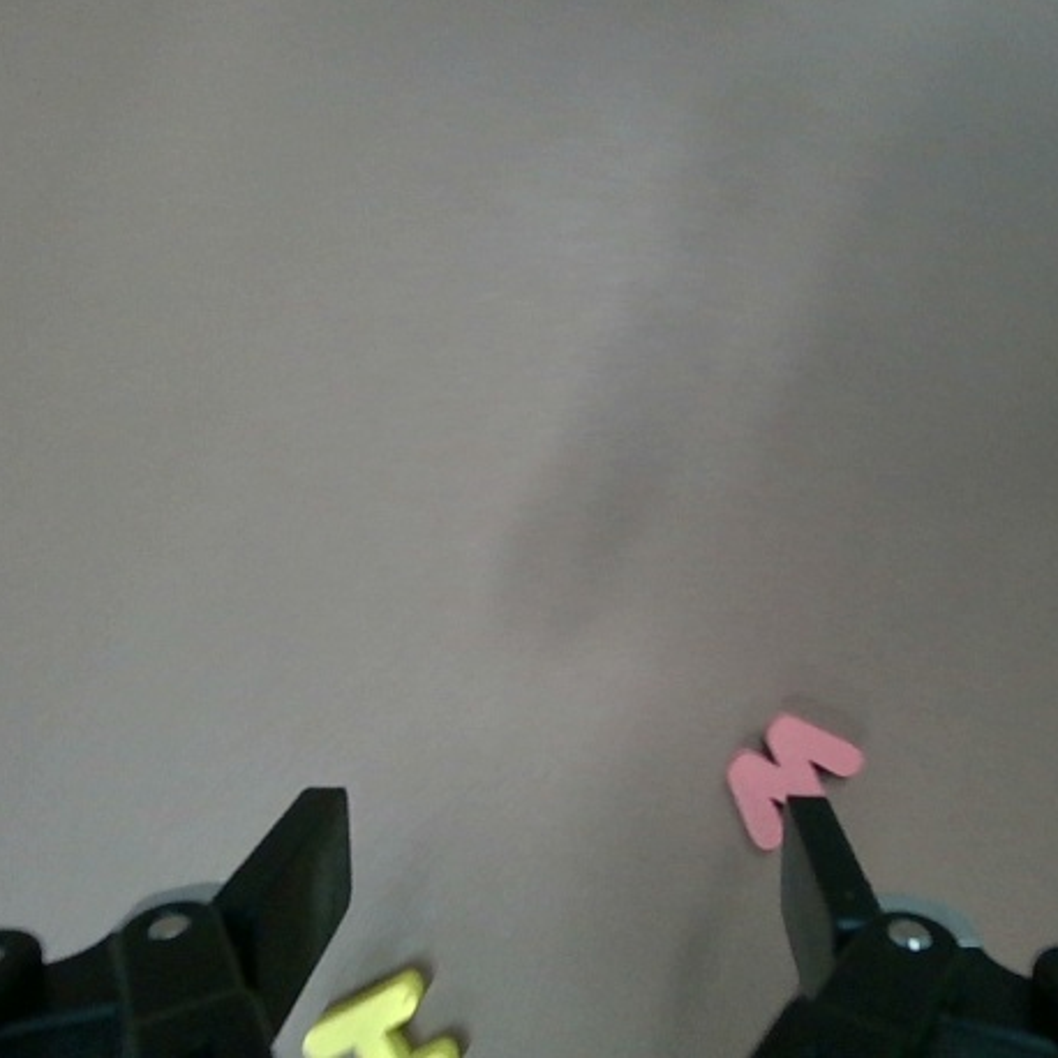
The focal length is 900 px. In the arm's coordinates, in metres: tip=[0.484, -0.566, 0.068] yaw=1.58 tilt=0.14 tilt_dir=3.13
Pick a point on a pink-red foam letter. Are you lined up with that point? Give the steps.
Pink-red foam letter: at (784, 775)
Spot straight below the gripper: (583, 760)
Offset right in the picture ≈ 0.053 m
Offset up in the picture ≈ -0.003 m
Picture right, in the arm's axes = (cos(yaw), sin(yaw)) = (cos(1.58), sin(1.58)) = (-0.009, 1.000)
Picture up, in the arm's axes = (-sin(yaw), cos(yaw)) = (-1.000, -0.009)
Move = offset right × picture right + offset up × picture up = 0.053 × (-0.009, 1.000) + (-0.003) × (-1.000, -0.009) = (0.003, 0.053) m
Goal = tip + move = (0.484, -0.566) + (0.003, 0.053) = (0.487, -0.513) m
Length of the move = √(0.003² + 0.053²) = 0.053 m
Lined up (within 0.02 m)? 0.053 ≥ 0.02, so no
